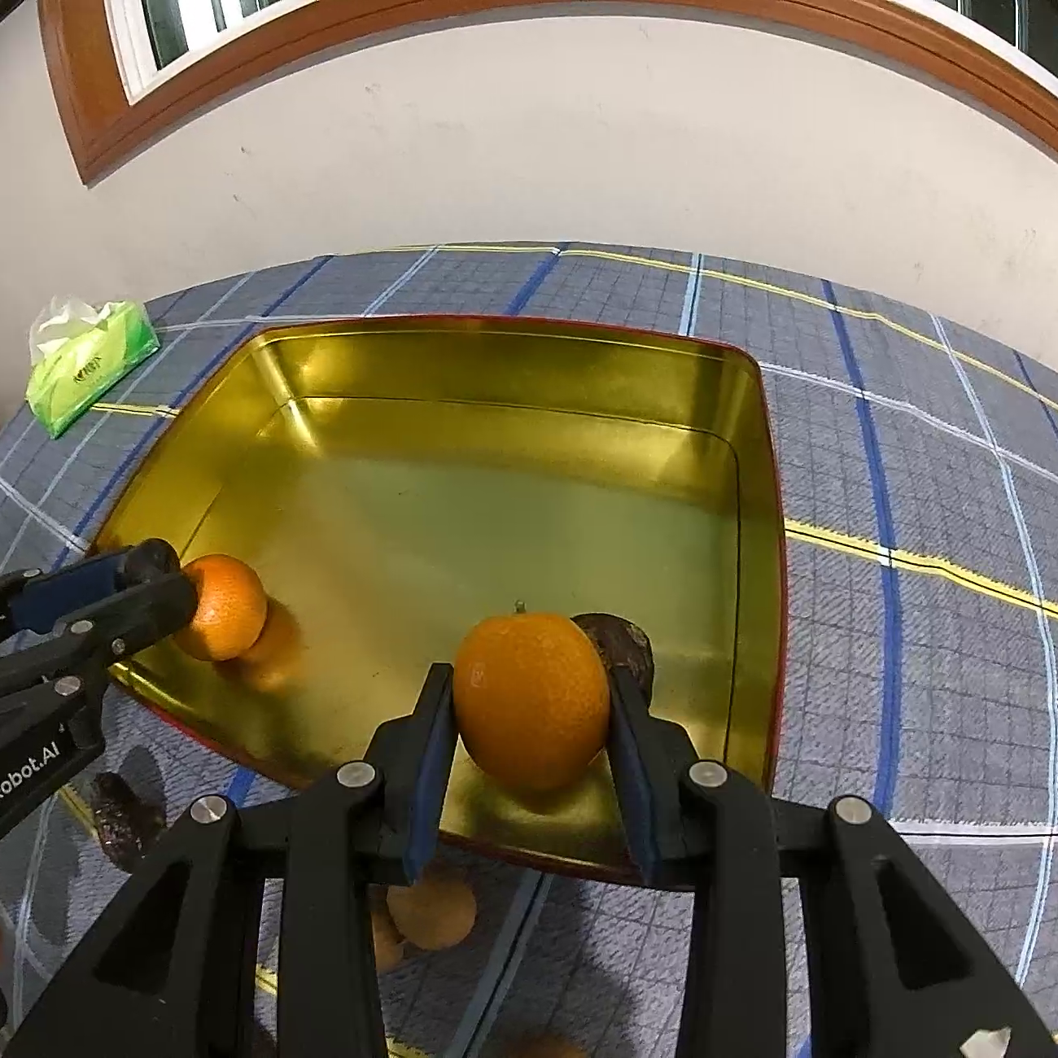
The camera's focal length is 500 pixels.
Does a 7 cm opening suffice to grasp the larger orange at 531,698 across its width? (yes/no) yes
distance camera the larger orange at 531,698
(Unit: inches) approx. 3.8 in
